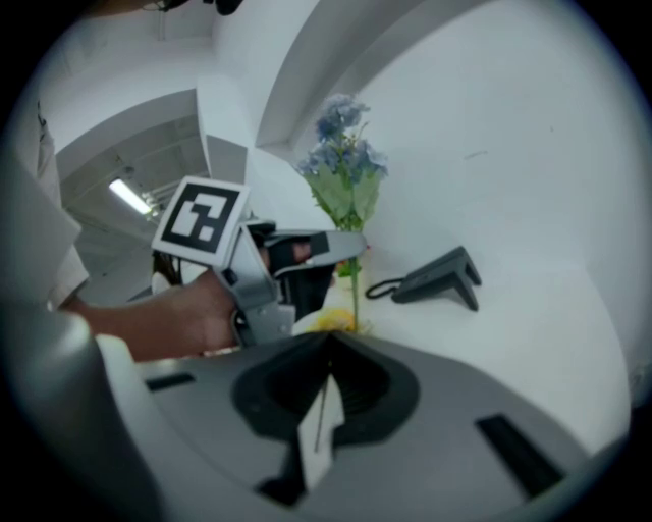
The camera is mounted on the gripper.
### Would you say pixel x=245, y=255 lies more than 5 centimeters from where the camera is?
Yes

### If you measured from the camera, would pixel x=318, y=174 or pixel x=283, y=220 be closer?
Pixel x=318, y=174

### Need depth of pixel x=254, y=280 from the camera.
10 centimeters

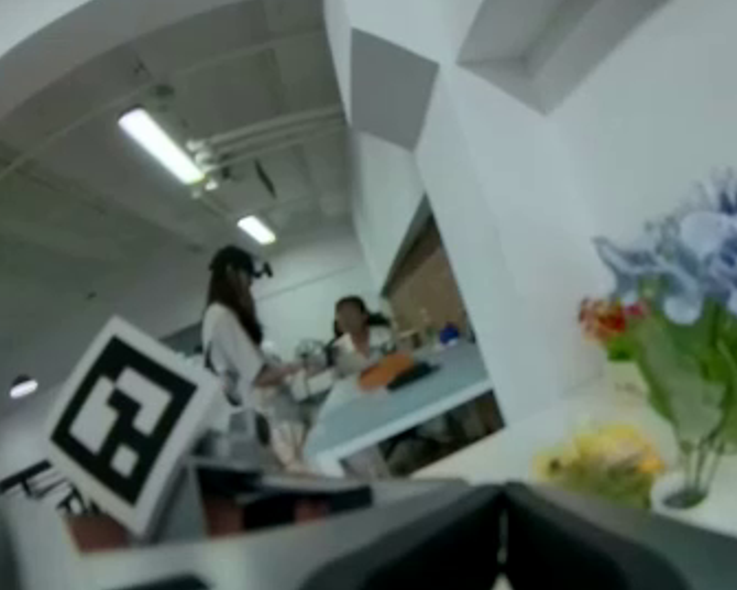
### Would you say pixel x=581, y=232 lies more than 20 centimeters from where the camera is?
Yes

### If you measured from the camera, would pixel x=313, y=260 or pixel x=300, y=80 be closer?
Pixel x=300, y=80

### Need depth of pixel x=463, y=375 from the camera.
113 centimeters

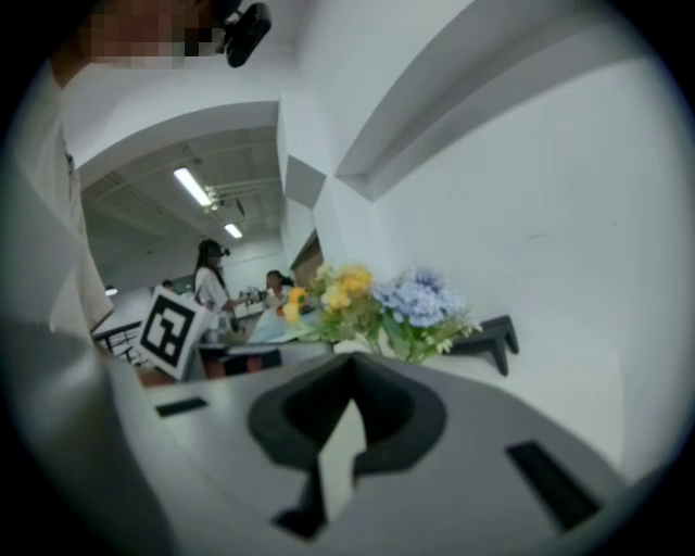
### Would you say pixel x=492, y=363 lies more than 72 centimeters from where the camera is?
No

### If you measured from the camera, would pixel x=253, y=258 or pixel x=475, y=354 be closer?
Pixel x=475, y=354

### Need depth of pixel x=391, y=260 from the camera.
72 centimeters

